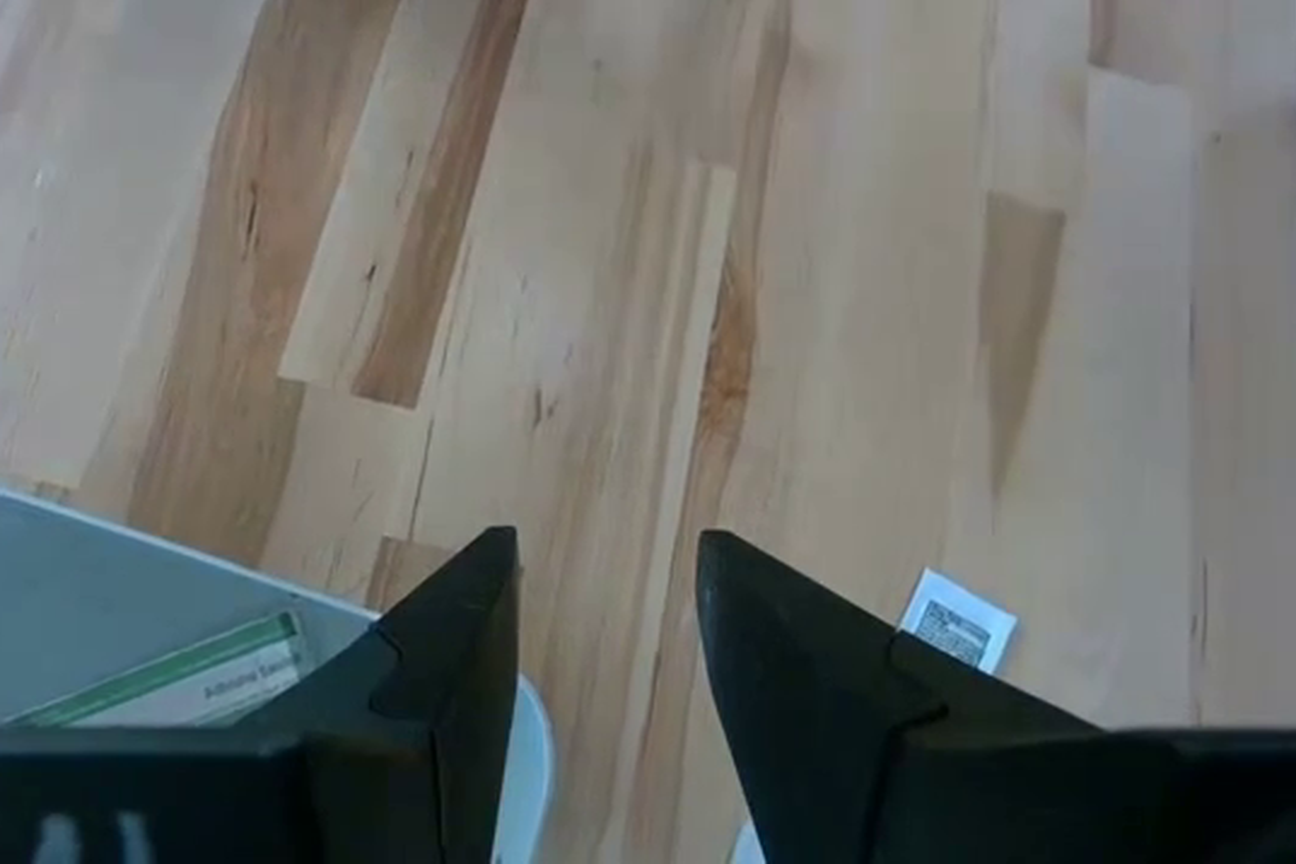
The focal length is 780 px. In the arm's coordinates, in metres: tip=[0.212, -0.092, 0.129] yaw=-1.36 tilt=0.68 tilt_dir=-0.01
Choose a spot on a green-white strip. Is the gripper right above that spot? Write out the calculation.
Green-white strip: pixel (184, 679)
Where the gripper would land: (510, 632)
Offset right in the image ≈ -0.089 m
Offset up in the image ≈ -0.014 m
Image right, in the arm's axes = (cos(yaw), sin(yaw)) = (cos(-1.36), sin(-1.36)) = (0.209, -0.978)
Image up, in the arm's axes = (-sin(yaw), cos(yaw)) = (0.978, 0.209)
Move = offset right * image right + offset up * image up = -0.089 * (0.209, -0.978) + (-0.014) * (0.978, 0.209) = (-0.032, 0.084) m
Goal = tip + move = (0.212, -0.092) + (-0.032, 0.084) = (0.180, -0.008) m
Distance to move = sqrt((-0.032)^2 + 0.084^2) = 0.090 m
Lined up (within 0.02 m)? 0.090 >= 0.02, so no
